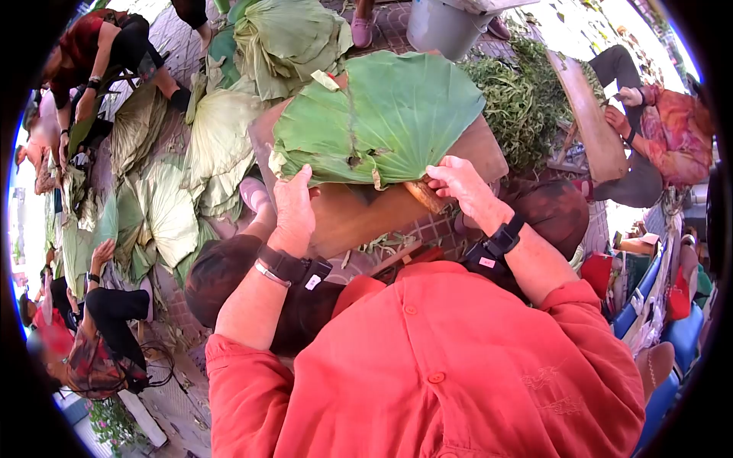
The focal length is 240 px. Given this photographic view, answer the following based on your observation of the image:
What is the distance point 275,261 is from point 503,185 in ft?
2.430

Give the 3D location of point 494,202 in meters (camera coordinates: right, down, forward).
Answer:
(0.177, -0.026, 0.296)

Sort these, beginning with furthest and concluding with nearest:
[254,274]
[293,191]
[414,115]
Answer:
[414,115] > [293,191] > [254,274]

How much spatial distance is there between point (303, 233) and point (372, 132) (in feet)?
0.720

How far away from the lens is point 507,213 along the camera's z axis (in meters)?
0.292

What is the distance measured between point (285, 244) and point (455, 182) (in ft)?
0.831

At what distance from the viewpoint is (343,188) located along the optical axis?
431 mm

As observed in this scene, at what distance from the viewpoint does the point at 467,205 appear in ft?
1.077

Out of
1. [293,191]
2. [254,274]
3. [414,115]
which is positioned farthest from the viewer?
[414,115]

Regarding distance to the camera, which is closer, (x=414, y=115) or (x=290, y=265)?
(x=290, y=265)

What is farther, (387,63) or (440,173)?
(387,63)

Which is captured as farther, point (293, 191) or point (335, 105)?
point (335, 105)

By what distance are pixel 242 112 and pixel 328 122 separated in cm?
41.0

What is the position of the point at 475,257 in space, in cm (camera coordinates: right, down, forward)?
(16.4, 5.7, 32.9)

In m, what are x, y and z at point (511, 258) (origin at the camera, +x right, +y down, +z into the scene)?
(0.211, 0.056, 0.296)

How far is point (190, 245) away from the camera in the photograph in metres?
0.652

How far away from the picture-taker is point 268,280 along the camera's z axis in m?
0.282

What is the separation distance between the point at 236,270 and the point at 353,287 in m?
0.202

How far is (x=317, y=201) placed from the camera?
43.2 cm

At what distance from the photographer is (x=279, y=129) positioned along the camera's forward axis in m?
0.415

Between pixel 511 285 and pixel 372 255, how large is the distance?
447 mm

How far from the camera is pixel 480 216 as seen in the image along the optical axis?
1.036 ft

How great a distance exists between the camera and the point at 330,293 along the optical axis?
0.421 metres
